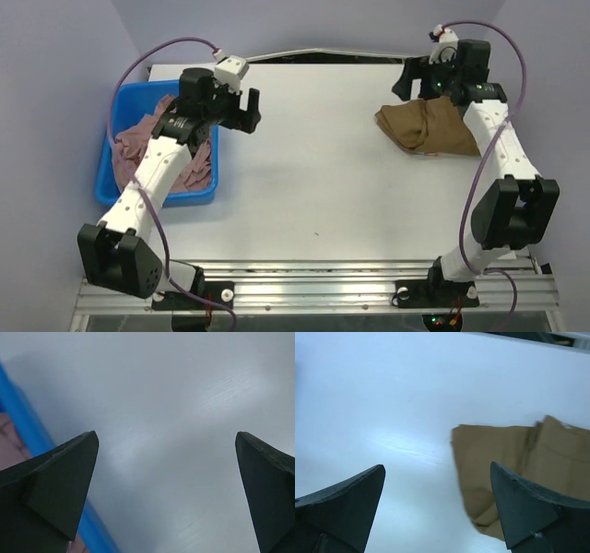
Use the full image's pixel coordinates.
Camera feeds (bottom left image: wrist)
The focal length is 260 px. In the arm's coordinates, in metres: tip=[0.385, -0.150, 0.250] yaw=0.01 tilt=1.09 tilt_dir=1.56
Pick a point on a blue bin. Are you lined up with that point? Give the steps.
Blue bin: pixel (11, 411)
Spot straight below the gripper: (165, 451)
Offset right in the picture ≈ -0.158 m
Offset up in the picture ≈ 0.036 m
Picture right, in the arm's axes = (cos(yaw), sin(yaw)) = (cos(0.01), sin(0.01)) = (1.000, 0.010)
Picture up, in the arm's axes = (-sin(yaw), cos(yaw)) = (-0.010, 1.000)
Move = offset right * picture right + offset up * picture up = -0.158 * (1.000, 0.010) + 0.036 * (-0.010, 1.000) = (-0.158, 0.034) m
Goal = tip + move = (0.385, -0.150) + (-0.158, 0.034) = (0.227, -0.116) m
Length of the move = sqrt((-0.158)^2 + 0.034^2) = 0.162 m
Lined up (within 0.02 m)? 0.162 >= 0.02, so no
